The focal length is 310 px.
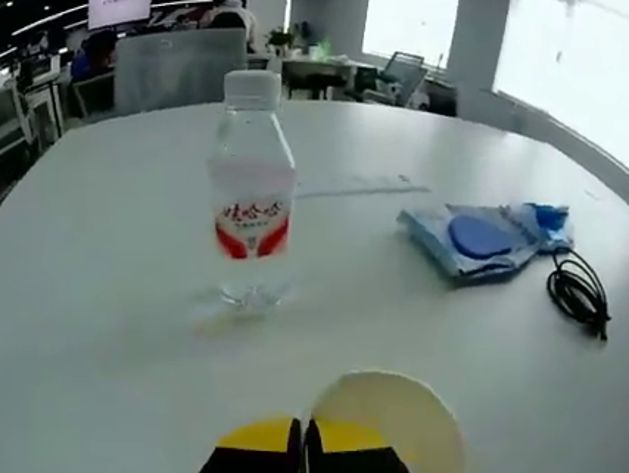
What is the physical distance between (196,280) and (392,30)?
4.112m

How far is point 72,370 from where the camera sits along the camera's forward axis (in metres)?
0.190

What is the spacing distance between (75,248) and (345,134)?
51.3 centimetres

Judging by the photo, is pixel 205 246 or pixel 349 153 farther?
pixel 349 153

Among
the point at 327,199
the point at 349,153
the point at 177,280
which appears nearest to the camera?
the point at 177,280

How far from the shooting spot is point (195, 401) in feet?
0.622

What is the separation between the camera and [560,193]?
0.527 meters

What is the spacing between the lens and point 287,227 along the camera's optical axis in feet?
0.719

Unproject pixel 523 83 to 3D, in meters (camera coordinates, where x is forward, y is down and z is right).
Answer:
(1.932, -1.321, 1.688)

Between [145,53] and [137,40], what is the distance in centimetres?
6.4

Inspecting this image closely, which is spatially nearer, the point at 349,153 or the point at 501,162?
the point at 349,153

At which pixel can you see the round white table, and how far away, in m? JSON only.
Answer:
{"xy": [83, 339], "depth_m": 0.216}

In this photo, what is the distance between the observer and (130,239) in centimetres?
32.8

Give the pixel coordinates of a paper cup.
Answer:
(395, 422)

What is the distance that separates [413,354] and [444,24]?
3.487m

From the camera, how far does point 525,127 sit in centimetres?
193.9

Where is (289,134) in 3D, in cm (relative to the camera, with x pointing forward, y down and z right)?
(59.3, -20.0, -4.9)

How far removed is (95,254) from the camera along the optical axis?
305 millimetres

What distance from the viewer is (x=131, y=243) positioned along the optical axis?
32.1 cm

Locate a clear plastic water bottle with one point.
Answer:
(251, 209)
